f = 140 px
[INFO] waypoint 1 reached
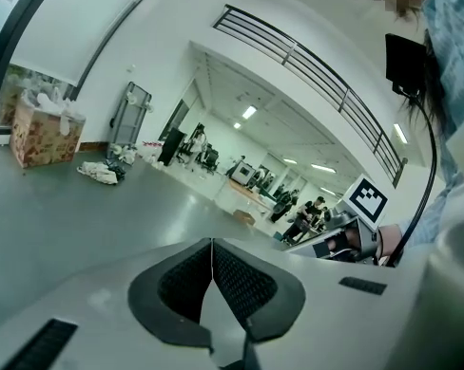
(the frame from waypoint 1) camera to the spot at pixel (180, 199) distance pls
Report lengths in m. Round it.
2.0 meters
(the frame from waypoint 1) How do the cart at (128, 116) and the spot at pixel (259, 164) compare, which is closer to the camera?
the cart at (128, 116)
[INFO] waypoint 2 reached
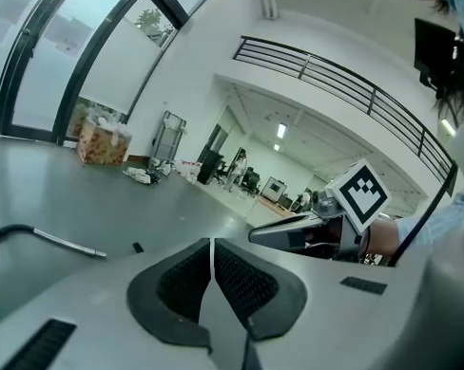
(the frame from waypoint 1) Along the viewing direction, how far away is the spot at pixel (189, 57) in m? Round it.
2.2 meters
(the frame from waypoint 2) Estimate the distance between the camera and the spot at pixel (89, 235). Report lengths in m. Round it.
0.7 meters
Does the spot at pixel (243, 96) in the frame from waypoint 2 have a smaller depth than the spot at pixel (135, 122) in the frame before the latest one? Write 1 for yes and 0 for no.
0
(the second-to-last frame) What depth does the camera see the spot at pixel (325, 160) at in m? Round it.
4.5 meters
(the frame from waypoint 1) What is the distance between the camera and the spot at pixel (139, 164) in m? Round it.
2.1 meters
